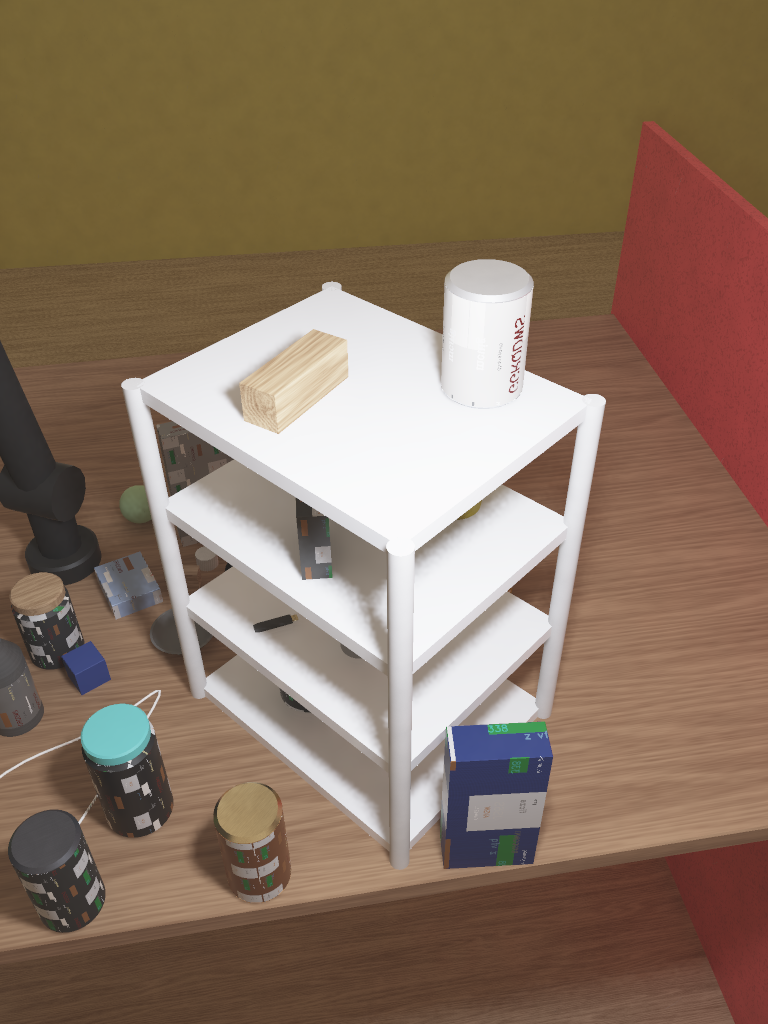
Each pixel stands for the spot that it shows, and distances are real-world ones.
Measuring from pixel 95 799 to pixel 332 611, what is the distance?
1.344 feet

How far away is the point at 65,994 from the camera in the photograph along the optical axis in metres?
1.720

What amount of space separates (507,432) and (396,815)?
0.390 m

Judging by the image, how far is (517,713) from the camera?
1.097 meters

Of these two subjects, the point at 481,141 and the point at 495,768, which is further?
the point at 481,141

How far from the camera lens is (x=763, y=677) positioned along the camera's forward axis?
45.48 inches

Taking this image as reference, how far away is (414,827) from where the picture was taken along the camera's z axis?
3.234 ft

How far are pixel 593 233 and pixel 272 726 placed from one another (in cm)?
366.5

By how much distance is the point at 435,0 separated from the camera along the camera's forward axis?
3.542m

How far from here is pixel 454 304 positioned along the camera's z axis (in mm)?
764

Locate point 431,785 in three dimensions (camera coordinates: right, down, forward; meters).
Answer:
(0.052, 0.302, 1.024)

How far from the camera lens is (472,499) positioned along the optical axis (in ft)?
2.415

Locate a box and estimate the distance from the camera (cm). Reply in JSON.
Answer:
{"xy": [493, 793], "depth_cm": 87.9}

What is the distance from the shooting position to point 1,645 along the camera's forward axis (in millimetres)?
1040

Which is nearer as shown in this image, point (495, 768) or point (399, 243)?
point (495, 768)

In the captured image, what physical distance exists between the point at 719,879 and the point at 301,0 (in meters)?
3.291

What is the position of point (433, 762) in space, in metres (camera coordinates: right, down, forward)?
(0.056, 0.283, 1.047)

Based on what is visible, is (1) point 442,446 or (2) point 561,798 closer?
(1) point 442,446
